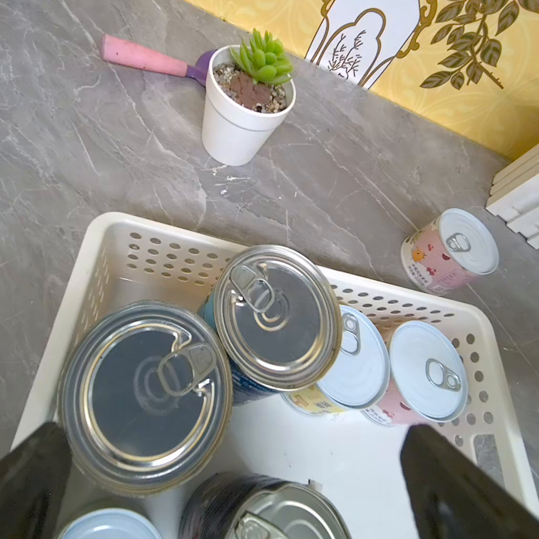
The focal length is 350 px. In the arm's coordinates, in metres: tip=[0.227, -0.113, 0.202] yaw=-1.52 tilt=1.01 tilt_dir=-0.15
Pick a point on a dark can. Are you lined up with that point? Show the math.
Dark can: at (256, 521)
Spot straight below the gripper: (173, 448)
Error right in the image ~ 0.042 m
Error up in the image ~ -0.028 m
Image right, in the arm's axes = (cos(yaw), sin(yaw)) = (cos(-1.52), sin(-1.52)) = (0.051, -0.999)
Image up, in the arm's axes = (-sin(yaw), cos(yaw)) = (0.999, 0.051)
Move = error right * image right + error up * image up = 0.042 * (0.051, -0.999) + (-0.028) * (0.999, 0.051) = (-0.026, -0.043) m
Goal = tip + move = (0.227, -0.113) + (-0.026, -0.043) = (0.201, -0.156) m
Length of the move = sqrt((-0.026)**2 + (-0.043)**2) = 0.050 m
Lined up (within 0.02 m)? 0.050 >= 0.02, so no
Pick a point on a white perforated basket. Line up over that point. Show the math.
White perforated basket: at (141, 258)
Spot straight below the gripper: (173, 448)
Error right in the image ~ -0.024 m
Error up in the image ~ 0.125 m
Image right, in the arm's axes = (cos(yaw), sin(yaw)) = (cos(-1.52), sin(-1.52)) = (0.051, -0.999)
Image up, in the arm's axes = (-sin(yaw), cos(yaw)) = (0.999, 0.051)
Move = error right * image right + error up * image up = -0.024 * (0.051, -0.999) + 0.125 * (0.999, 0.051) = (0.124, 0.030) m
Goal = tip + move = (0.227, -0.113) + (0.124, 0.030) = (0.351, -0.083) m
Length of the move = sqrt(0.124**2 + 0.030**2) = 0.128 m
Lined up before moving (within 0.02 m)? 0.128 >= 0.02, so no
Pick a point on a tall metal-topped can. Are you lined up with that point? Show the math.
Tall metal-topped can: at (270, 307)
Spot straight below the gripper: (173, 448)
Error right in the image ~ 0.055 m
Error up in the image ~ 0.072 m
Image right, in the arm's axes = (cos(yaw), sin(yaw)) = (cos(-1.52), sin(-1.52)) = (0.051, -0.999)
Image up, in the arm's axes = (-sin(yaw), cos(yaw)) = (0.999, 0.051)
Move = error right * image right + error up * image up = 0.055 * (0.051, -0.999) + 0.072 * (0.999, 0.051) = (0.075, -0.051) m
Goal = tip + move = (0.227, -0.113) + (0.075, -0.051) = (0.302, -0.164) m
Length of the move = sqrt(0.075**2 + (-0.051)**2) = 0.091 m
Lined up (within 0.02 m)? 0.091 >= 0.02, so no
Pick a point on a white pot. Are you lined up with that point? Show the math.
White pot: at (239, 129)
Spot straight below the gripper: (173, 448)
Error right in the image ~ 0.054 m
Error up in the image ~ 0.262 m
Image right, in the arm's axes = (cos(yaw), sin(yaw)) = (cos(-1.52), sin(-1.52)) = (0.051, -0.999)
Image up, in the arm's axes = (-sin(yaw), cos(yaw)) = (0.999, 0.051)
Move = error right * image right + error up * image up = 0.054 * (0.051, -0.999) + 0.262 * (0.999, 0.051) = (0.264, -0.041) m
Goal = tip + move = (0.227, -0.113) + (0.264, -0.041) = (0.491, -0.154) m
Length of the move = sqrt(0.264**2 + (-0.041)**2) = 0.267 m
Lined up (within 0.02 m)? 0.267 >= 0.02, so no
